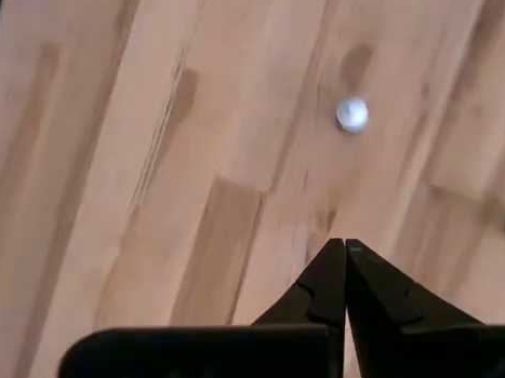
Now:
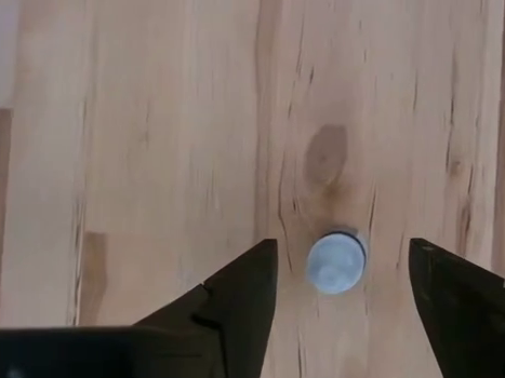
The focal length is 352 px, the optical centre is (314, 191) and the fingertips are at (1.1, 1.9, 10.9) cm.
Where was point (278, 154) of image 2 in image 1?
[326, 53]
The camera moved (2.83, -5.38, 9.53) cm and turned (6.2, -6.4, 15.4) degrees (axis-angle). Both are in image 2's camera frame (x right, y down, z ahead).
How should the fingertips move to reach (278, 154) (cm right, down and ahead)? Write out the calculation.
Same point in image 1: (326, 53)
Lens distortion: small
Corrected for the turn = (326, 53) rotated by (-6.2, 6.4, -15.4) degrees = (333, 91)
Parallax in y = 91 - 154 = -63 px
Pixels from centre = 91 - 191 = -100 px
Depth = (focal length * move down - pixels from centre * move ahead) / parallax = (352 * (-5.38) - (-100) * 9.53) / (-63) = (-1893.76 - (-953)) / (-63) = -940.76 / (-63) = 14.9 cm
Right of the camera = (x - centre x) * depth / focal length = (278 - 314) * 14.9 / 352 = -1.5 cm
Down from the camera = (y - centre y) * depth / focal length = (154 - 191) * 14.9 / 352 = -1.6 cm
Offset = (right, down, depth) - fingertips = (-1.5, -1.6, 14.9) - (1.1, 1.9, 10.9) = (-2.6, -3.5, 4.0) cm
If I closed now, would that point be between the fingertips? no
